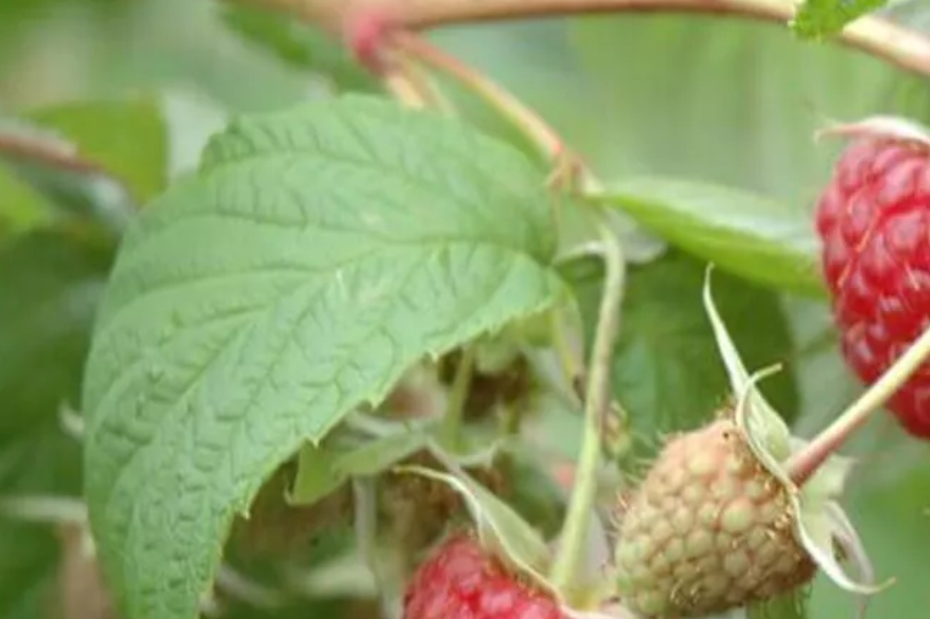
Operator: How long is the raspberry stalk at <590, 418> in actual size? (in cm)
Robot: Tip to tip, the raspberry stalk at <590, 418> measures about 2.3 cm.
